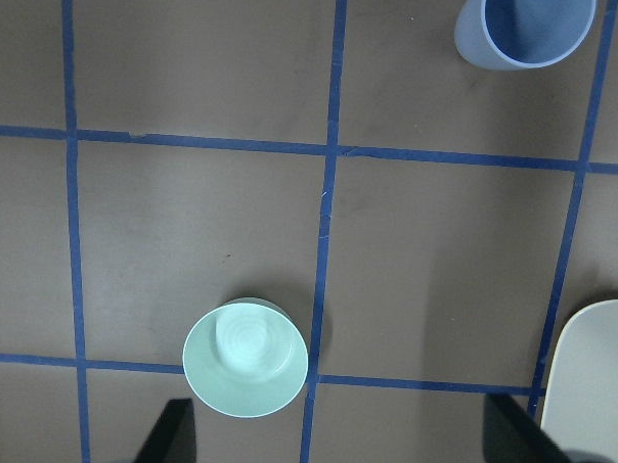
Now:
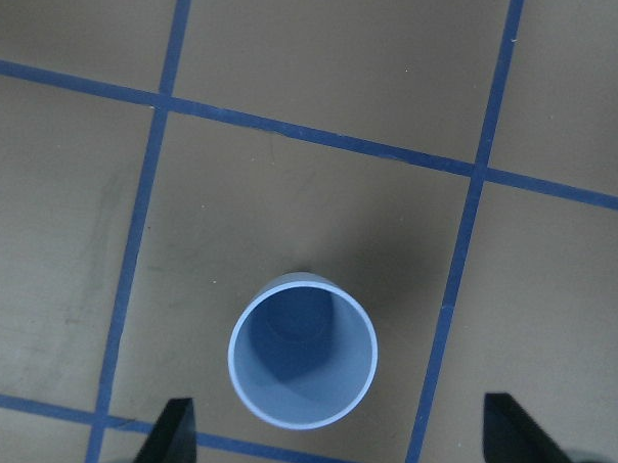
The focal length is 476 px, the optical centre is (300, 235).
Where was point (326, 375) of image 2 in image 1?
[532, 57]
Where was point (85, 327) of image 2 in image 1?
[311, 74]
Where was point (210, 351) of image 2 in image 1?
[413, 79]
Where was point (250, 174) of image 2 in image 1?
out of view
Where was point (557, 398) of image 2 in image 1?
out of view
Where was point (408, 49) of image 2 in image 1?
out of view
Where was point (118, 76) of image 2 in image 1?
out of view
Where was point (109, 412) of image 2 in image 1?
[338, 142]
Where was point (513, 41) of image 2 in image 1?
out of view
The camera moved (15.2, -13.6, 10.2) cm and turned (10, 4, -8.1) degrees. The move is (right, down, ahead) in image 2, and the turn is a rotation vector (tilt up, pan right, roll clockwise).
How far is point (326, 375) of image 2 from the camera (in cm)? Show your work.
In image 1: (532, 57)
Lens distortion: small
Without the rotation = (532, 57) rotated by (-10, -4, 8.1) degrees = (499, 180)
Disparity in y = 180 − 375 = -195 px
Pixels from centre = 180 − 235 = -55 px
Depth = (focal length × move down − pixels from centre × move ahead) ÷ disparity = (476 × (-13.6) − (-55) × 10.2) ÷ (-195) = (-6473.6 − (-561)) ÷ (-195) = -5912.6 ÷ (-195) = 30.3 cm
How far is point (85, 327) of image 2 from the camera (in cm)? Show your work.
In image 1: (311, 74)
Lens distortion: small
Without the rotation = (311, 74) rotated by (-10, -4, 8.1) degrees = (294, 163)
Disparity in x = 294 − 85 = 209 px
Pixels from centre = 294 − 300 = -6 px
Depth = (focal length × move right − pixels from centre × move ahead) ÷ disparity = (476 × 15.2 − (-6) × 10.2) ÷ 209 = (7235.2 − (-61.2)) ÷ 209 = 7296.4 ÷ 209 = 34.9 cm
